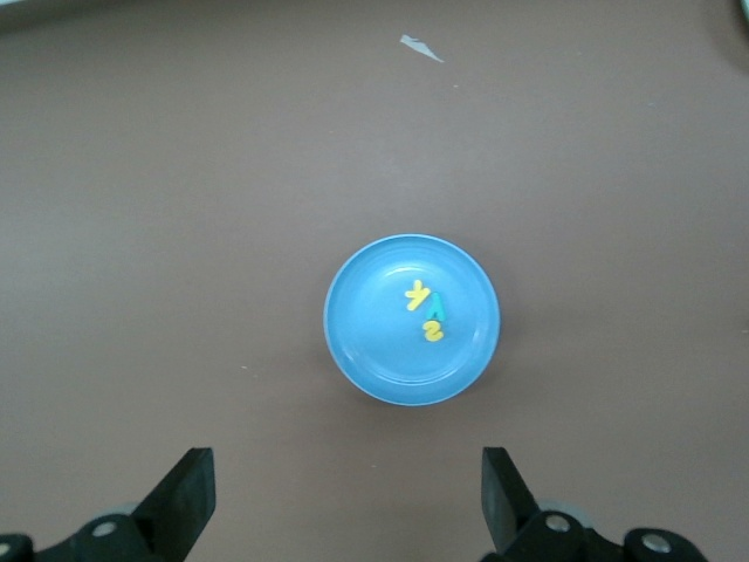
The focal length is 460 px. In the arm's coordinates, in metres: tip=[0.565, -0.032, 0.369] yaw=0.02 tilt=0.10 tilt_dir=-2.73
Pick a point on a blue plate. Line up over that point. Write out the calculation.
Blue plate: pixel (363, 351)
Going straight down, the gripper lands at: (399, 299)
Offset right in the picture ≈ -0.043 m
Offset up in the picture ≈ -0.062 m
Picture right, in the arm's axes = (cos(yaw), sin(yaw)) = (cos(0.02), sin(0.02)) = (1.000, 0.020)
Picture up, in the arm's axes = (-sin(yaw), cos(yaw)) = (-0.020, 1.000)
Move = offset right × picture right + offset up × picture up = -0.043 × (1.000, 0.020) + (-0.062) × (-0.020, 1.000) = (-0.042, -0.063) m
Goal = tip + move = (0.565, -0.032) + (-0.042, -0.063) = (0.523, -0.095) m
Length of the move = √((-0.042)² + (-0.063)²) = 0.076 m
Lined up already (within 0.02 m)? 0.076 ≥ 0.02, so no
